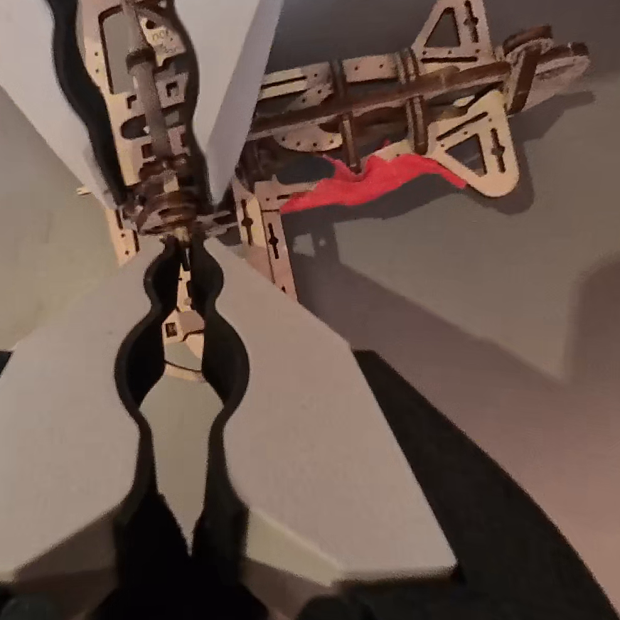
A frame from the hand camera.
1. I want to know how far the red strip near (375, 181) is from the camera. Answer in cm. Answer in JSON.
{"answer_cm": 16.2}
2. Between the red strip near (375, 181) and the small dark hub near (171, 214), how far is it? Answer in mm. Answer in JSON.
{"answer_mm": 57}
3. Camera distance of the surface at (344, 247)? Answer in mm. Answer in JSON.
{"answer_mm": 195}
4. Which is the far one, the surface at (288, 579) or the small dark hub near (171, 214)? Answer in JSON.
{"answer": "small dark hub near (171, 214)"}
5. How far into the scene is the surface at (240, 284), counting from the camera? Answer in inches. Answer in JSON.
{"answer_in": 4.4}
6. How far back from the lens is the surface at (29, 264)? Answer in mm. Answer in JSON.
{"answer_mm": 198}
